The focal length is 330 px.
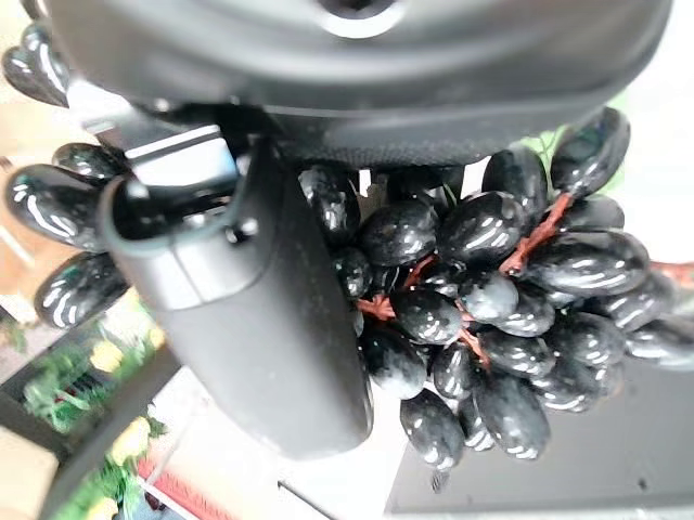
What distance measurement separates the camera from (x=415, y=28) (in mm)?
40

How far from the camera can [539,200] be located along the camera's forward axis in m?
0.093

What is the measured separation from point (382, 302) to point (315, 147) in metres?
0.057

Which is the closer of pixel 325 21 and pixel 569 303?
pixel 325 21

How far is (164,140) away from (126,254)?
0.063 ft

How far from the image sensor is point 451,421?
0.371 ft

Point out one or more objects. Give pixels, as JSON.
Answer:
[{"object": "black grapes", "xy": [477, 315]}]

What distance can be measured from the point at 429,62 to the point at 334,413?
7.8 cm

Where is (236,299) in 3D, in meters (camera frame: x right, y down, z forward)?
(-0.019, 0.005, 0.056)

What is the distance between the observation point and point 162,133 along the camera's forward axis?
0.172 feet

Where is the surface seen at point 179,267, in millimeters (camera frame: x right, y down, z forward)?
(-27, -1, 52)

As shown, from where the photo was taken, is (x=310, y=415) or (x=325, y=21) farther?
(x=310, y=415)

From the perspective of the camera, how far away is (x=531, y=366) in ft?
0.322

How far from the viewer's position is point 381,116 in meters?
0.053

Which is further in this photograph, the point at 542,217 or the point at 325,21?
the point at 542,217

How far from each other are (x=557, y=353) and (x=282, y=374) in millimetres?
88

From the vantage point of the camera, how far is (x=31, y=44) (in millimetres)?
85

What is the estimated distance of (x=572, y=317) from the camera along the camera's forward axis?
0.335 feet
